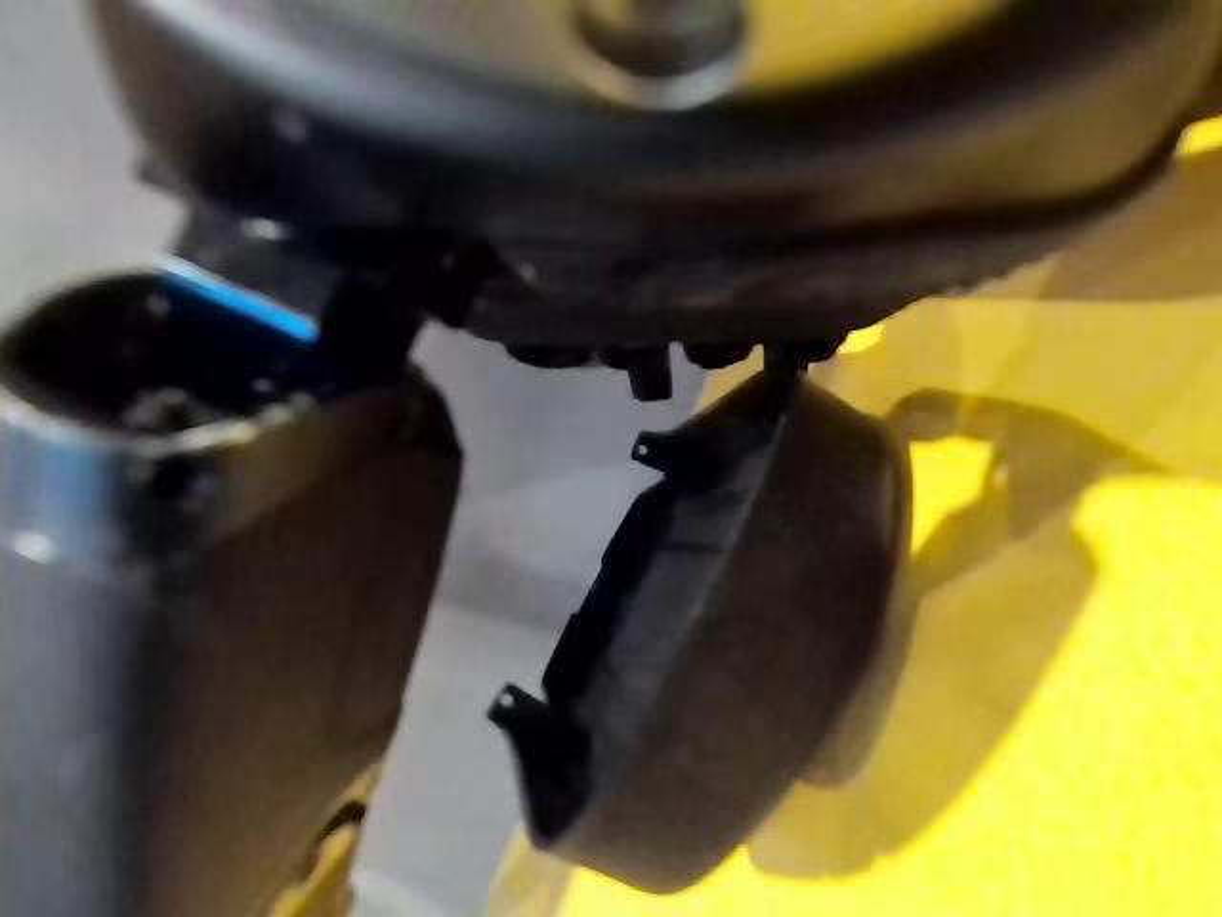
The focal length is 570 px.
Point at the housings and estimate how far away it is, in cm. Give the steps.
Position in the image: (736, 633)
Endpoints: (585, 866), (840, 400)
Span in pixels = √((840 - 585)² + (866 - 400)²) = 531 px
Actual span ≈ 10.3 cm
Distance = focal length · actual span / span in pixels = 570 · 10.3 / 531 = 11.1 cm
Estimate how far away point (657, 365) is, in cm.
12.4
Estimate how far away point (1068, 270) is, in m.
0.124
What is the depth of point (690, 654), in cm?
10.3
